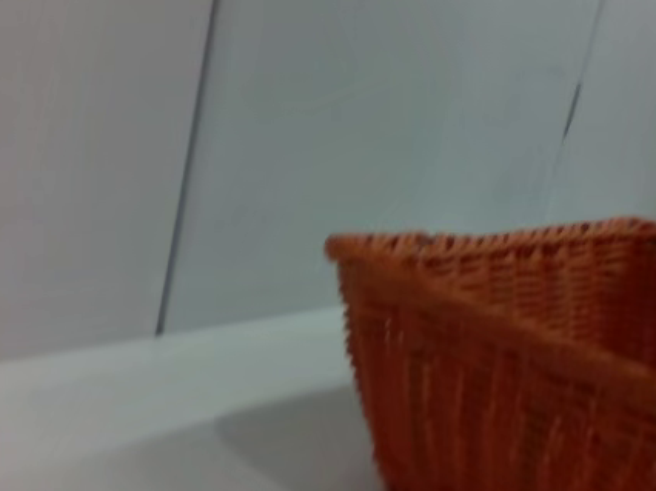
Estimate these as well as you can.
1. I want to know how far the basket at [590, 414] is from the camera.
The camera is 32.9cm from the basket at [590, 414].
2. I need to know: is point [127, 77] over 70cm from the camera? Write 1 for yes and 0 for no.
0
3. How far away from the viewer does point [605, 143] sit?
It's 79.6cm away.
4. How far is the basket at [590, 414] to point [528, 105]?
I'd say 39.9cm.
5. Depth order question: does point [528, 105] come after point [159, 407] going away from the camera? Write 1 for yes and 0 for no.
1
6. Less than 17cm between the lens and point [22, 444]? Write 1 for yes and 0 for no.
0
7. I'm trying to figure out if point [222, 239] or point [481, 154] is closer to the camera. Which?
Point [222, 239], by the look of it.
